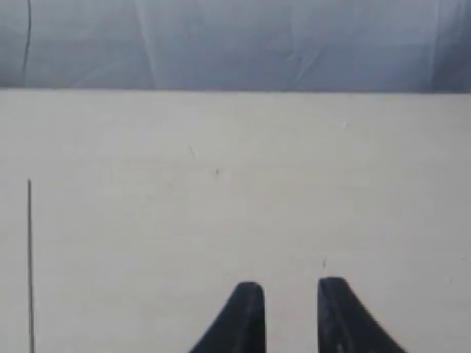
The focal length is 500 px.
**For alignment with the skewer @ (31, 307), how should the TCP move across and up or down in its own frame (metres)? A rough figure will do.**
Shift 0.24 m left and 0.20 m down.

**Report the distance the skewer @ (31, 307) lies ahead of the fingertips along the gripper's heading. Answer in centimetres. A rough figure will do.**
31 cm or so.

